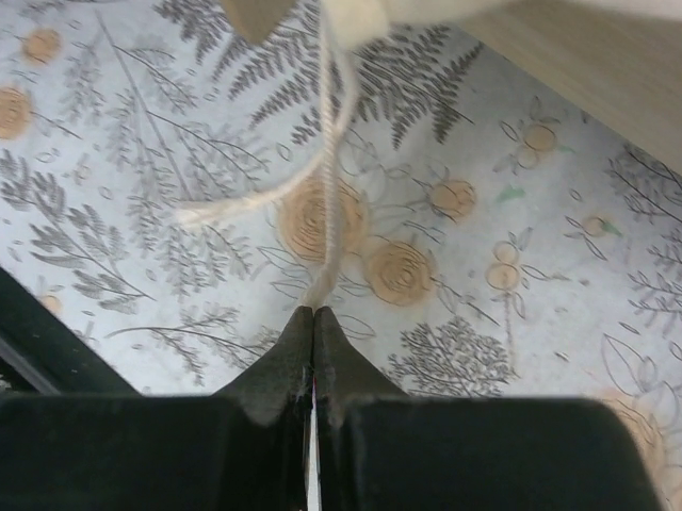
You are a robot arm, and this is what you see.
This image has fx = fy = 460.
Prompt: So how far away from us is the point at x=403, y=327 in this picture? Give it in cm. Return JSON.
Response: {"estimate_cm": 19.7}

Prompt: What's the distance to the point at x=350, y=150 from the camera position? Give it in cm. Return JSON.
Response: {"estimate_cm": 20.7}

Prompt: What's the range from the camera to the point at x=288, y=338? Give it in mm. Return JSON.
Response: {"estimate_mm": 112}

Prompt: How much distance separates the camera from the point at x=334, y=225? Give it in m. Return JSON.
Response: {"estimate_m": 0.202}

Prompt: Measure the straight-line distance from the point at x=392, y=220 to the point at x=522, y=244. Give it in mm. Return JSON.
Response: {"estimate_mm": 55}

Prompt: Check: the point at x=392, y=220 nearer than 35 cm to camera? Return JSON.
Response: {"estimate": true}

